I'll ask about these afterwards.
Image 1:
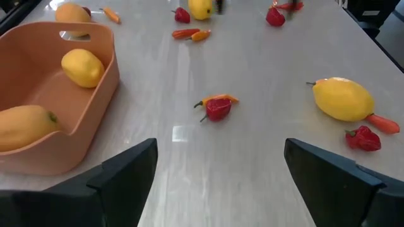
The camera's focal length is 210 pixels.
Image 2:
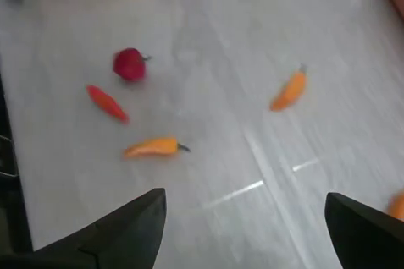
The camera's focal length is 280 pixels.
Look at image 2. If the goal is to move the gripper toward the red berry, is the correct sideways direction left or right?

left

